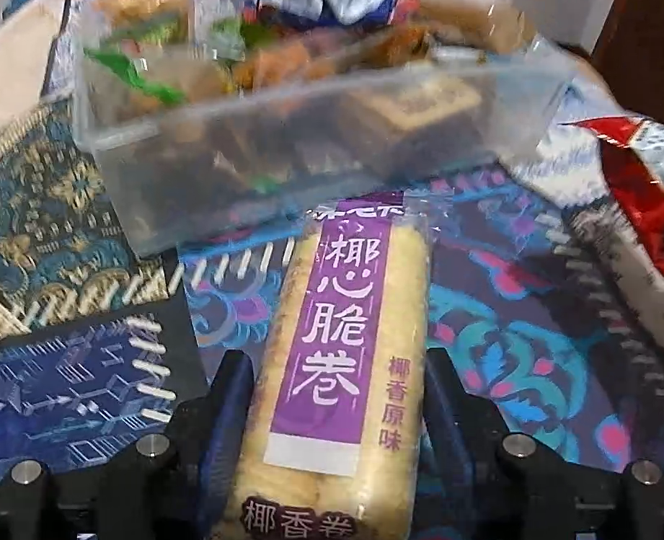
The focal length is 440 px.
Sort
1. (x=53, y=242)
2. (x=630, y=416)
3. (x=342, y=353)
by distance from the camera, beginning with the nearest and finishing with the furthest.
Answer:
(x=342, y=353) < (x=630, y=416) < (x=53, y=242)

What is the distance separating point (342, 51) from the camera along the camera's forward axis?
0.202m

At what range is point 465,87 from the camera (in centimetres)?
18.9

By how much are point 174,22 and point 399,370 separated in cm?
21.8

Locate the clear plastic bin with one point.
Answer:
(309, 143)

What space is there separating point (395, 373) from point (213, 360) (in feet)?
0.252

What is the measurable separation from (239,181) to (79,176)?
10.8cm

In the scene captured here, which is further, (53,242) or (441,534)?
(53,242)

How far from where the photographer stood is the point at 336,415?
10.1 centimetres

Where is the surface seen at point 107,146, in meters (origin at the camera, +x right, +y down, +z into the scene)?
(-0.076, -0.041, 0.132)

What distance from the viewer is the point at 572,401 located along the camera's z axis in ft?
0.505

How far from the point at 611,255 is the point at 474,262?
8.8 cm

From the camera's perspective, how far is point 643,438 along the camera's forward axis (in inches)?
5.63

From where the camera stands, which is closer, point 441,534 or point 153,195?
point 441,534

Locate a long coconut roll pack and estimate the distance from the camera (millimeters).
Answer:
[338,352], 112 millimeters

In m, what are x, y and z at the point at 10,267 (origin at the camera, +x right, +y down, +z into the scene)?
(-0.156, 0.001, 0.174)

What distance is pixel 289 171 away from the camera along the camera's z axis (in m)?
0.186

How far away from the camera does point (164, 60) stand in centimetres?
15.7

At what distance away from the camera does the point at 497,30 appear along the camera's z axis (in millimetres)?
205
